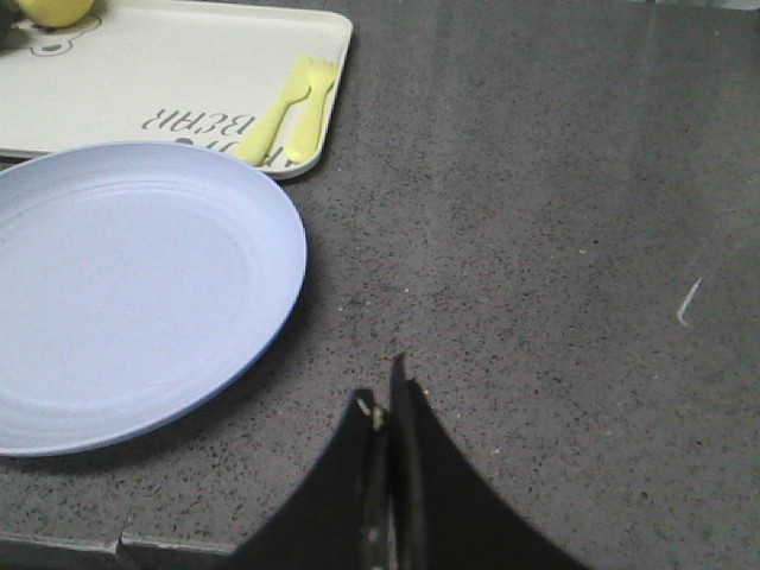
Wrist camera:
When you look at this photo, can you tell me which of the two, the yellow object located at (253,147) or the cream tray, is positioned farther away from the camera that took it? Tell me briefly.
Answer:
The cream tray is further away.
